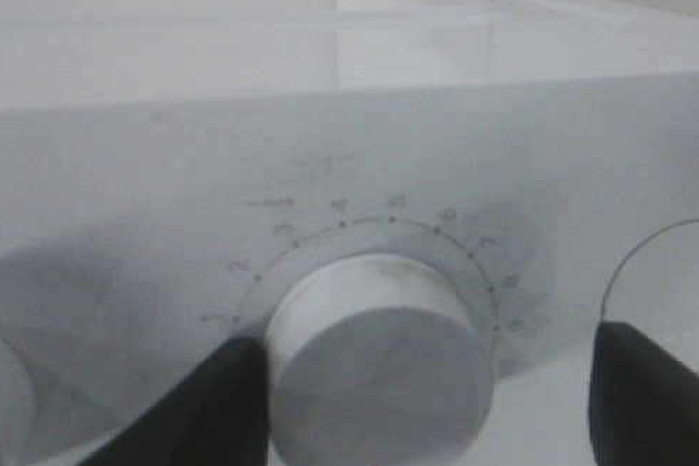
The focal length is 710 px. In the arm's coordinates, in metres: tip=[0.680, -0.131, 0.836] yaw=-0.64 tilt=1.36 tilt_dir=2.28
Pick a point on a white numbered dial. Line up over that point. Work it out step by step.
White numbered dial: at (375, 367)
Spot straight below the gripper: (411, 383)
Offset right in the image ≈ 0.008 m (measured parallel to the ground, though from here the point appears left of the landing spot)
Offset up in the image ≈ 0.007 m
Image right, in the arm's axes = (cos(yaw), sin(yaw)) = (cos(-0.64), sin(-0.64)) = (0.802, -0.597)
Image up, in the arm's axes = (-sin(yaw), cos(yaw)) = (0.597, 0.802)
Move = offset right · image right + offset up · image up = 0.008 · (0.802, -0.597) + 0.007 · (0.597, 0.802) = (0.011, 0.001) m
Target = tip + move = (0.680, -0.131) + (0.011, 0.001) = (0.691, -0.130) m
Distance to move = √(0.011² + 0.001²) = 0.011 m
Lined up to begin with (within 0.02 m)? 0.011 < 0.02, so yes
